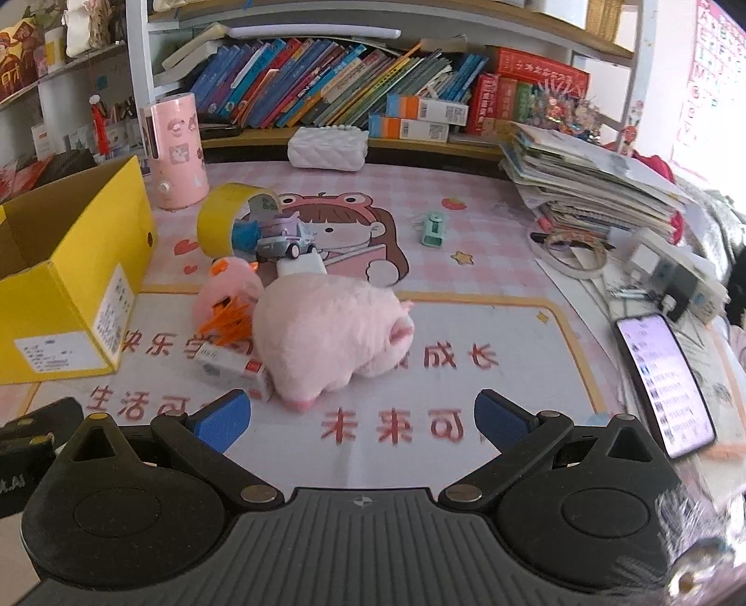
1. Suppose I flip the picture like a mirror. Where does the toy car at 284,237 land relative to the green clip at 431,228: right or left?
Right
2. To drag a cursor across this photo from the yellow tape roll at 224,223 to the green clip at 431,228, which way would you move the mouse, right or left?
Right
